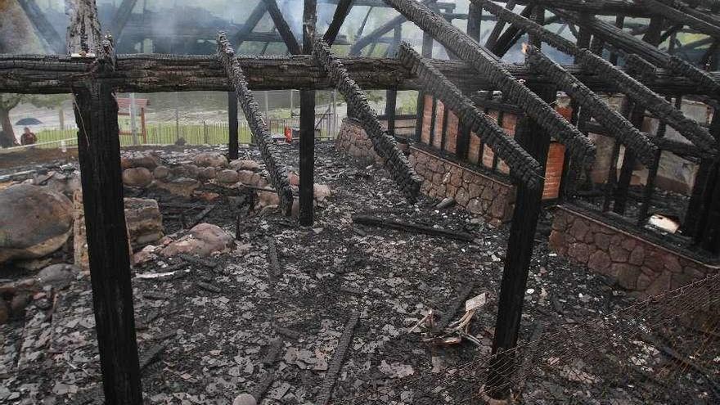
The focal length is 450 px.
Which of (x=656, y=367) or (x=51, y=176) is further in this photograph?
(x=51, y=176)

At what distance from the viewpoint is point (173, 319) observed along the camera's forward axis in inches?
274

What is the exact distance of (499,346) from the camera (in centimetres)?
514

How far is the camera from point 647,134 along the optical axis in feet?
26.6

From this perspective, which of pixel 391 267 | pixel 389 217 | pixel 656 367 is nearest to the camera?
pixel 656 367

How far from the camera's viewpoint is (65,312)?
687 cm

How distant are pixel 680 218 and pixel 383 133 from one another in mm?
8707

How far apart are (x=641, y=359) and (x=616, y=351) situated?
0.64 m

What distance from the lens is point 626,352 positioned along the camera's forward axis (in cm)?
518

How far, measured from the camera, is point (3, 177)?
12727 millimetres

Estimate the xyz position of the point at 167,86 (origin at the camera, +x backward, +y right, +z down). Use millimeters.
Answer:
(-4113, -1744, -1052)

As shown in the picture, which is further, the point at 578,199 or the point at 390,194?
the point at 390,194

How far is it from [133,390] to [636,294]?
7.97 metres

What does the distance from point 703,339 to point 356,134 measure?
12692mm

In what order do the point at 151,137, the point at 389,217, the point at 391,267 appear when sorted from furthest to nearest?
1. the point at 151,137
2. the point at 389,217
3. the point at 391,267

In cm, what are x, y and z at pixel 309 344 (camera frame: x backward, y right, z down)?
(-657, -73, 205)

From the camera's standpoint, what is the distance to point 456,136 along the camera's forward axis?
1223 centimetres

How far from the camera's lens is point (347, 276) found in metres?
8.54

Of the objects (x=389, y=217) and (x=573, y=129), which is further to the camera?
(x=389, y=217)

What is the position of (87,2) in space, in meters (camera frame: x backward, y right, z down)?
(-3.67, -2.20, -1.61)

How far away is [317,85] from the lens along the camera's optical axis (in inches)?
189

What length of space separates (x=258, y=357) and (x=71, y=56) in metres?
4.34

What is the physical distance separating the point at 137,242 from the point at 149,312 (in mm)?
2442
